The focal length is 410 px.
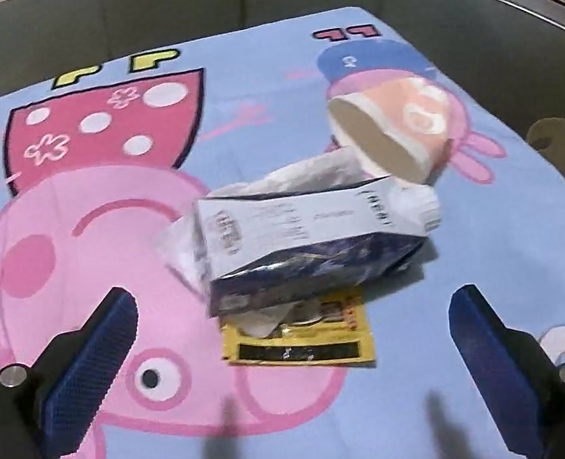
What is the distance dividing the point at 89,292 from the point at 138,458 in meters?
0.10

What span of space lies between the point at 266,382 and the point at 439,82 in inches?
13.15

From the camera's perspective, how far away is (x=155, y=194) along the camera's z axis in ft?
0.91

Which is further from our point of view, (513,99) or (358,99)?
(513,99)

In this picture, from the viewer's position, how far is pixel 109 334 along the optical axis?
99 millimetres

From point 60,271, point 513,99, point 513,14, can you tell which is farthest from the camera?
point 513,99

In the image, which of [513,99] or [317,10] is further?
[317,10]

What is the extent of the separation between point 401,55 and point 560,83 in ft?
1.14

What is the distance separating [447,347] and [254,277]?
4.91 inches

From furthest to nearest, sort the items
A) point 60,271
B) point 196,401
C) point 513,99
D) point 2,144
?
point 513,99, point 2,144, point 60,271, point 196,401

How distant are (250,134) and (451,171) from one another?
0.17m

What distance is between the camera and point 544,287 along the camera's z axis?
24.0 cm

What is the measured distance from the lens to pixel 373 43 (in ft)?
1.37

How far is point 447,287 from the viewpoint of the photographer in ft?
0.79

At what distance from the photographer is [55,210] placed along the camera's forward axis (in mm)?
263

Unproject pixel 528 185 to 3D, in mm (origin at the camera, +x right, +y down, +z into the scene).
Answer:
(205, -31, 293)

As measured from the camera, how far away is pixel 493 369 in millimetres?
86

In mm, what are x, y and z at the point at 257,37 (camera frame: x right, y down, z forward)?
(-29, -215, 421)

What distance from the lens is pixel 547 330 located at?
0.22 meters

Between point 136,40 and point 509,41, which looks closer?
point 509,41

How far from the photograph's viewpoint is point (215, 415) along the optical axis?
0.19m

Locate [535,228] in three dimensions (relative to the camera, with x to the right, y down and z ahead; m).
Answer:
(0.193, 0.005, 0.268)

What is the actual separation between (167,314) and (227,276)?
71 mm
